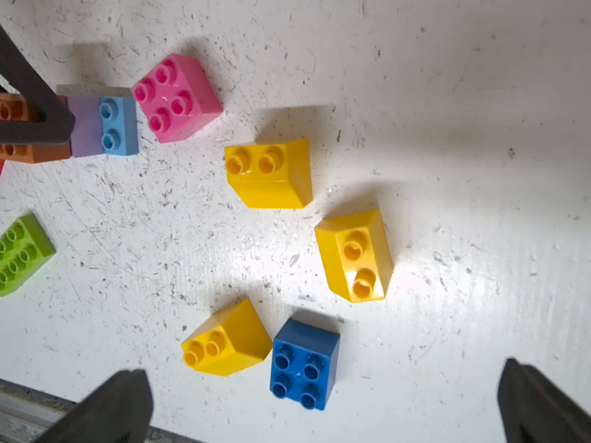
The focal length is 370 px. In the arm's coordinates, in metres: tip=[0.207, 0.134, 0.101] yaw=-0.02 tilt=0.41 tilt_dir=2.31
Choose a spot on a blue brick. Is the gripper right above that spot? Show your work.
Blue brick: pixel (305, 363)
Where the gripper would land: (362, 288)
Error right in the image ≈ -0.030 m
Error up in the image ≈ -0.049 m
Image right, in the arm's axes = (cos(yaw), sin(yaw)) = (cos(-0.02), sin(-0.02)) = (1.000, -0.020)
Image up, in the arm's axes = (-sin(yaw), cos(yaw)) = (0.020, 1.000)
Move = error right × image right + error up × image up = -0.030 × (1.000, -0.020) + (-0.049) × (0.020, 1.000) = (-0.031, -0.048) m
Target = tip + move = (0.207, 0.134) + (-0.031, -0.048) = (0.176, 0.086) m
Distance to move = √((-0.031)² + (-0.048)²) = 0.057 m
Lined up (within 0.02 m)? 0.057 ≥ 0.02, so no
